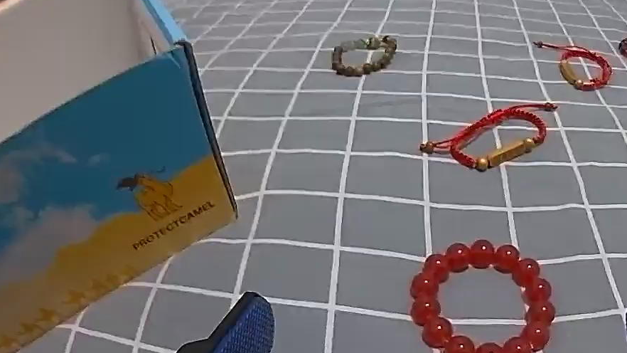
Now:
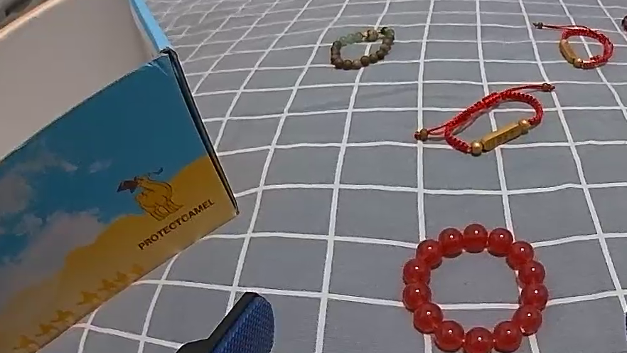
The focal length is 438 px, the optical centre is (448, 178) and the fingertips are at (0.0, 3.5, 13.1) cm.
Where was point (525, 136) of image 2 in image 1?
[529, 154]
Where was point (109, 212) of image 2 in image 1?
[105, 209]
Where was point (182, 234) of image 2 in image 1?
[178, 236]
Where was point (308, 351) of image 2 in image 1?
out of view
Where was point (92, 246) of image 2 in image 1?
[84, 244]
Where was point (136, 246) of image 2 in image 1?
[131, 246]
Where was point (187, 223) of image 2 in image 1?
[185, 224]
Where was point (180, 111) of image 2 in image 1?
[189, 107]
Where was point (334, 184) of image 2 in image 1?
[339, 193]
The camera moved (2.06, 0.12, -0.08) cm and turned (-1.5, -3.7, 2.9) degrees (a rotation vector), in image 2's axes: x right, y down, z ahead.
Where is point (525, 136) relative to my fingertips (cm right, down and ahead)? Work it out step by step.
Same point in image 1: (529, 154)
Lens distortion: small
With the camera's turn undone = (529, 154) rotated by (1.5, 3.7, -2.9) degrees = (557, 137)
Shift in x = 557 − 525 = 32 px
Pixels from centre = 557 − 448 = 109 px
Depth = (focal length × move right − pixels from centre × move ahead) ÷ shift = (438 × 2.06 − 109 × (-0.08)) ÷ 32 = (902.28 − (-8.72)) ÷ 32 = 911 ÷ 32 = 28.5 cm
Right of the camera = (x − centre x) × depth ÷ focal length = (525 − 448) × 28.5 ÷ 438 = 5.0 cm
Down from the camera = (y − centre y) × depth ÷ focal length = (136 − 178) × 28.5 ÷ 438 = -2.7 cm
Offset = (right, down, depth) − fingertips = (5.0, -2.7, 28.5) − (0.0, 3.5, 13.1) = (5.0, -6.2, 15.4) cm
Between the fingers? no
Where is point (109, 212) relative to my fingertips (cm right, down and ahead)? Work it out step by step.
Same point in image 1: (105, 209)
Lens distortion: too large to triangulate
Estimated depth ≈ 17.6 cm
Right of the camera ≈ -17.6 cm
Down from the camera ≈ 1.8 cm
Offset = (right, down, depth) − fingertips = (-17.6, 1.8, 17.6) − (0.0, 3.5, 13.1) = (-17.6, -1.7, 4.5) cm
Between the fingers? no
